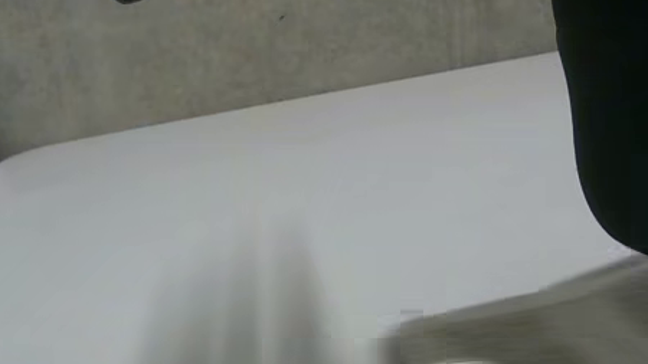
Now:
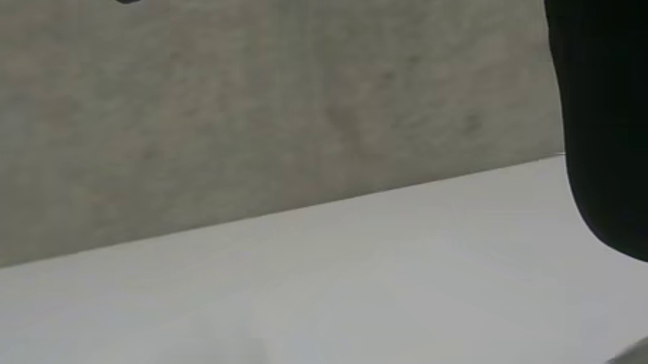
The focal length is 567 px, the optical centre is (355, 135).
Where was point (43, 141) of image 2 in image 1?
[183, 2]
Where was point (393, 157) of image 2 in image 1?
[527, 22]
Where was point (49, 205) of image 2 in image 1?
[190, 66]
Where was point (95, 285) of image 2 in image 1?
[244, 138]
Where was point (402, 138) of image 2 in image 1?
[537, 2]
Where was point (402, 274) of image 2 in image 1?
[561, 123]
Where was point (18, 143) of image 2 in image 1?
[159, 3]
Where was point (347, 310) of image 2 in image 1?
[513, 151]
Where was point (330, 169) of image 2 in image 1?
[461, 33]
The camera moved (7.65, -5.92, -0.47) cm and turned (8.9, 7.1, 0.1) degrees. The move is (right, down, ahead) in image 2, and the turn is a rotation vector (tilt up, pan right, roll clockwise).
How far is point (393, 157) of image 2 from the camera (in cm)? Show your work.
In image 1: (527, 22)
Lens distortion: small
Without the rotation = (527, 22) rotated by (-8.9, -7.1, -0.1) degrees = (450, 113)
Parallax in x = 450 − 393 = 57 px
Pixels from centre = 450 − 355 = 95 px
Depth = (focal length × move right − pixels from centre × move ahead) ÷ parallax = (567 × 7.65 − 95 × (-0.47)) ÷ 57 = (4337.55 − (-44.65)) ÷ 57 = 4382.2 ÷ 57 = 76.9 cm
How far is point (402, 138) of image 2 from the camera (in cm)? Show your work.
In image 1: (537, 2)
Lens distortion: small
Without the rotation = (537, 2) rotated by (-8.9, -7.1, -0.1) degrees = (459, 95)
Parallax in x = 459 − 402 = 57 px
Pixels from centre = 459 − 355 = 104 px
Depth = (focal length × move right − pixels from centre × move ahead) ÷ parallax = (567 × 7.65 − 104 × (-0.47)) ÷ 57 = (4337.55 − (-48.88)) ÷ 57 = 4386.43 ÷ 57 = 77.0 cm
